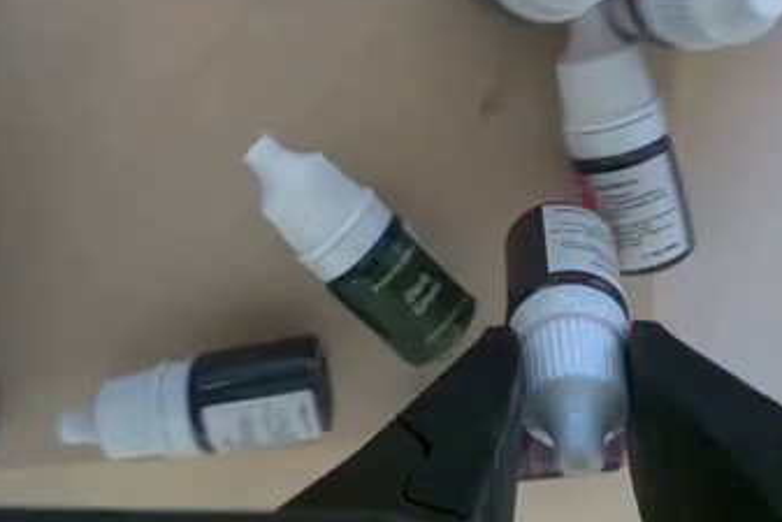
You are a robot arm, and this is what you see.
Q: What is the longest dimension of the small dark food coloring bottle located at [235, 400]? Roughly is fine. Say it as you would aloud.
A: five centimetres
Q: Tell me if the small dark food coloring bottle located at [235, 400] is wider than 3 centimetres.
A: no
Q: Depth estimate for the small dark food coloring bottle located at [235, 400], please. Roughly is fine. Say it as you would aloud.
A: thirteen centimetres
